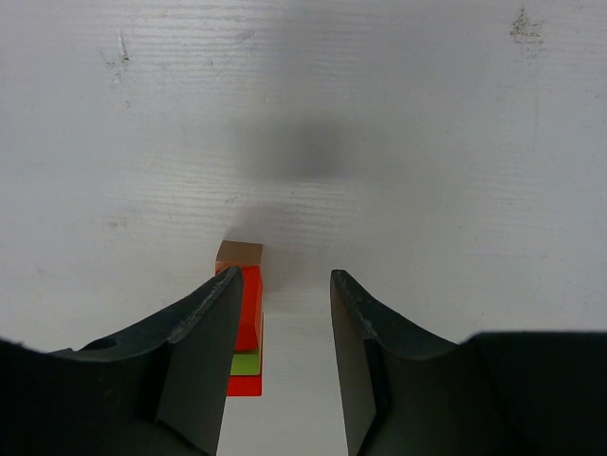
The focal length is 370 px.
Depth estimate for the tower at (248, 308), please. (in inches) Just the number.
6.9

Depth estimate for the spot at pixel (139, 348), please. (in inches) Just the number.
2.7

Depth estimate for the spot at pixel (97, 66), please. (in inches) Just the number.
7.0

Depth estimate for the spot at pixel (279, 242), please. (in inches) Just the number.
8.7

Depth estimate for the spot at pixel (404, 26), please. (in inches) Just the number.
6.8

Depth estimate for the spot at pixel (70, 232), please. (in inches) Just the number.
8.4

